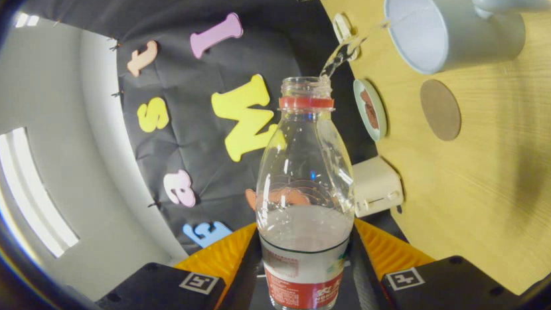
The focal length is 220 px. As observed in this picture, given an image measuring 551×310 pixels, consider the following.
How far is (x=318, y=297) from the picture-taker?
4.46 inches

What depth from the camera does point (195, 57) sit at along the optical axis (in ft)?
3.057

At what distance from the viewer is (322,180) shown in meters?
0.104

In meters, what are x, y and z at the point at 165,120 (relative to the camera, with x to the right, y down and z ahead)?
(-0.619, -0.204, 1.094)

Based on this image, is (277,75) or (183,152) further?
(183,152)

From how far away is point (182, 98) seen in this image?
1017mm

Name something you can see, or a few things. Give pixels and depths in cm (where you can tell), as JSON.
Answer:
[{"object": "wooden table", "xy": [501, 188]}, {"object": "cream box", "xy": [377, 187], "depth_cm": 52.5}, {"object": "pale blue cup", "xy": [445, 26]}, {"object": "small white clip", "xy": [342, 26], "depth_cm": 45.2}, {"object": "round brown coaster", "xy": [439, 109], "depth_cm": 22.1}, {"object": "thin clear stream", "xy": [345, 52]}]

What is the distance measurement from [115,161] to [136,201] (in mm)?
388

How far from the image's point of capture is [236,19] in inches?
31.97

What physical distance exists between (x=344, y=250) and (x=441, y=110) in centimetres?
24.2

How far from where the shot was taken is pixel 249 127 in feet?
3.093

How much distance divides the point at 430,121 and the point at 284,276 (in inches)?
11.93

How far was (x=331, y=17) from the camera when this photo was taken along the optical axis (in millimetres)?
570

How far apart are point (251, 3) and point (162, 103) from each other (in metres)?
0.757

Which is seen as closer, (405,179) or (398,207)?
(405,179)

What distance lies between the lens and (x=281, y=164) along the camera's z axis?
10.7 centimetres

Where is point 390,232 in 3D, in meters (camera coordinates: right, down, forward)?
(0.531, 0.438, 0.875)

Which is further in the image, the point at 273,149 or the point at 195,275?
the point at 273,149
